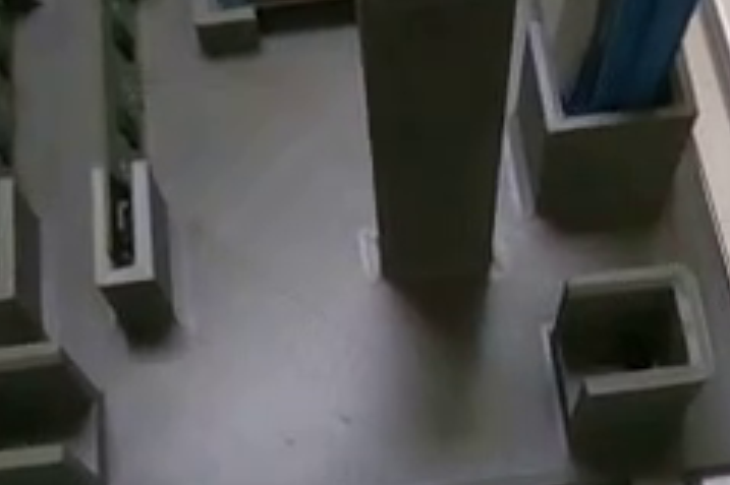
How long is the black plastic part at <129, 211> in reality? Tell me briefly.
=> 1.8 inches or so.
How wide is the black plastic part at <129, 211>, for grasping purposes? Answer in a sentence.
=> I'd estimate 0.7 inches.
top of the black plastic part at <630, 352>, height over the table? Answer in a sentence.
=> It reaches 1.7 inches.
